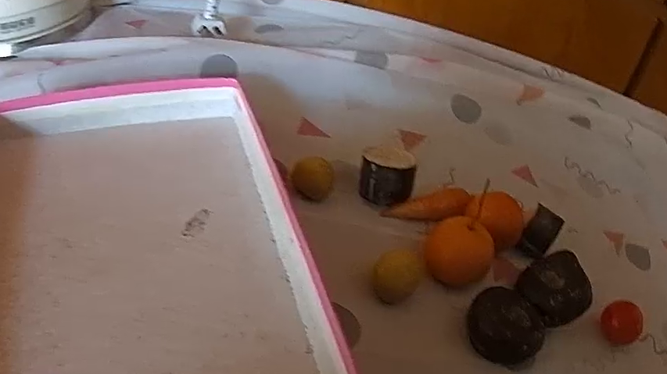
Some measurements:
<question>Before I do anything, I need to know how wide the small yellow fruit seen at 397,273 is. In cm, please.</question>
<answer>3</answer>
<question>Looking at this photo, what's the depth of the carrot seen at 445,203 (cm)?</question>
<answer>30</answer>
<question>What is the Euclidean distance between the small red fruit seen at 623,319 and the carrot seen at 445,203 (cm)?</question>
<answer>14</answer>
